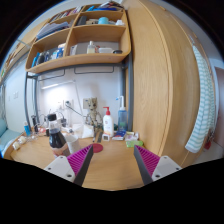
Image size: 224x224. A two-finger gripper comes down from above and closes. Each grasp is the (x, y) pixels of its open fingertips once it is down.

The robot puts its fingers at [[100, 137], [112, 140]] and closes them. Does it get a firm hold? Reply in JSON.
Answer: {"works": true}

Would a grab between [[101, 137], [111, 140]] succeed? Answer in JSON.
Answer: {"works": true}

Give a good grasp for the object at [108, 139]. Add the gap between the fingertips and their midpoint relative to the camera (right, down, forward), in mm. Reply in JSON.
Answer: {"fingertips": [[100, 137], [113, 139]], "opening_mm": 86, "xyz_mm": [-38, 171, 529]}

